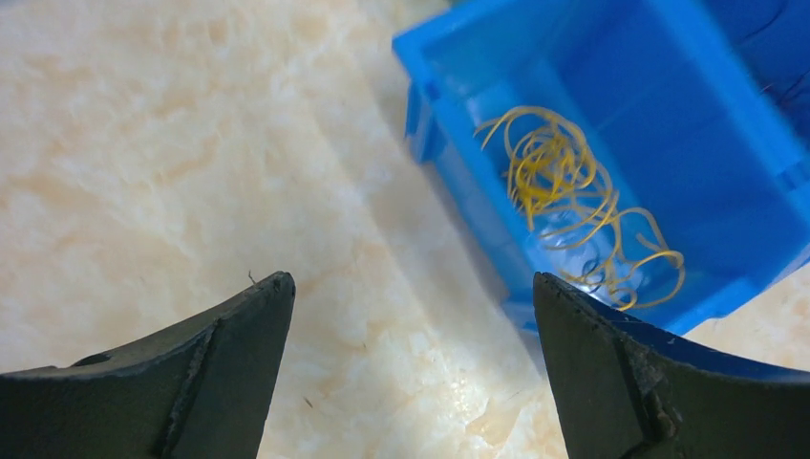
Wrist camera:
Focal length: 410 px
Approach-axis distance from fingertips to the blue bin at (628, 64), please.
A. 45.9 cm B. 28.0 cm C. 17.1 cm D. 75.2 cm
C.

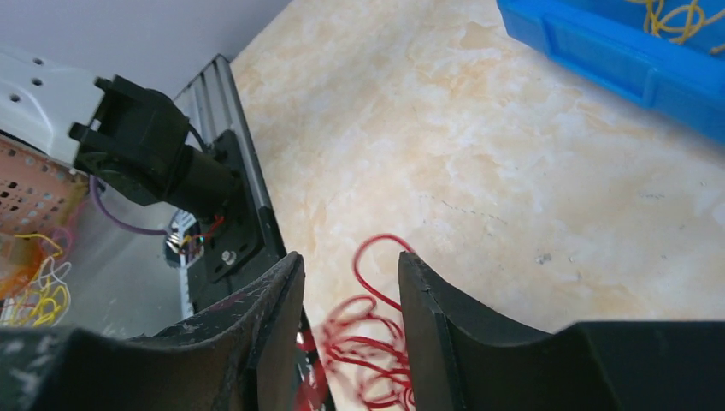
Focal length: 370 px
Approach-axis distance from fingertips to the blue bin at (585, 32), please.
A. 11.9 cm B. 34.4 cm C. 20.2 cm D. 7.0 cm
A.

